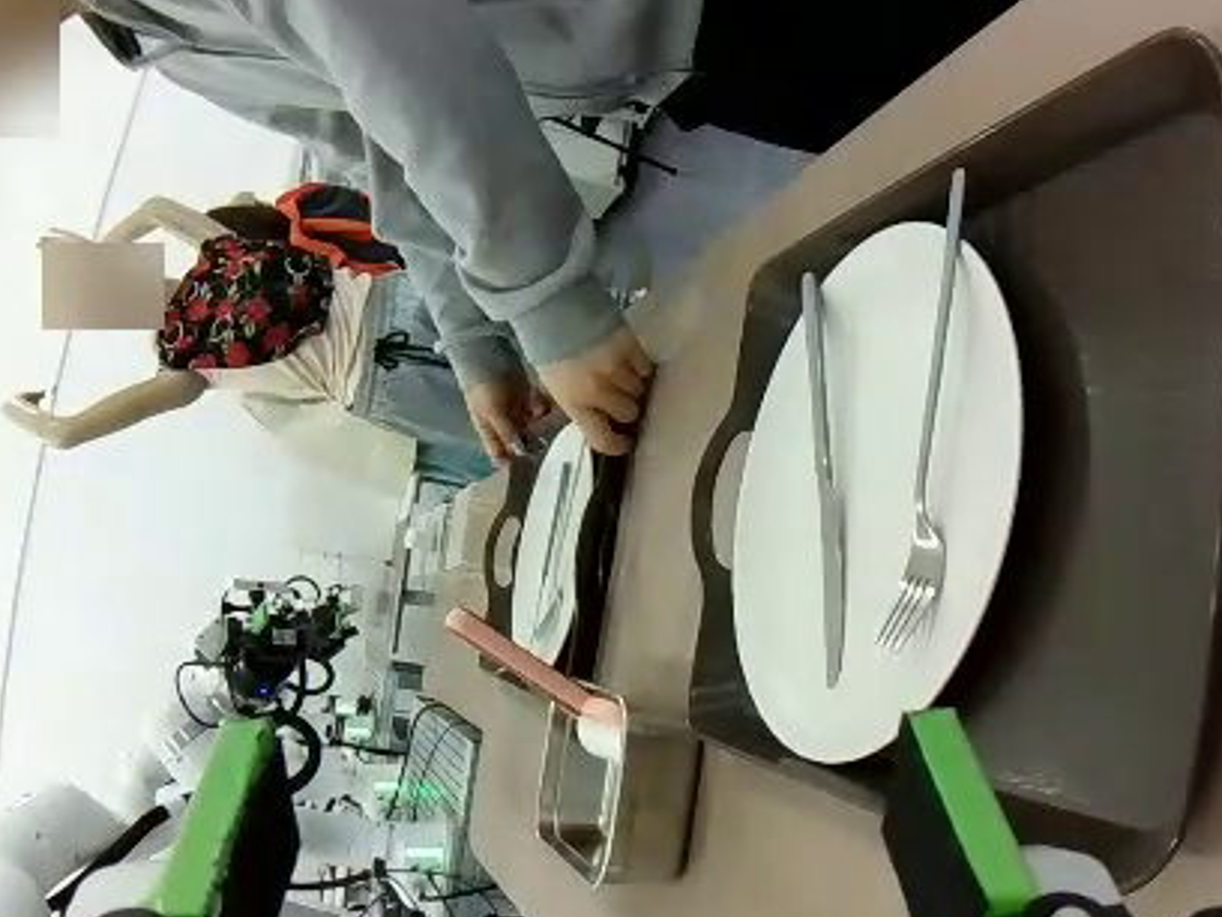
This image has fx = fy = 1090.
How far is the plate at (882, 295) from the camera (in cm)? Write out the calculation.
Real size ≈ 25.4 cm
Edges: (824, 763), (932, 225)
Size in pixels = sqrt((932 - 824)^2 + (763 - 225)^2) = 549 px
Distance = focal length * real size / size in pixels = 1090 * 25.4 / 549 = 50.4 cm
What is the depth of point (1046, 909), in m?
0.108
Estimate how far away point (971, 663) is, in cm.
42.1
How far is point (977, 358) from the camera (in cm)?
43.3
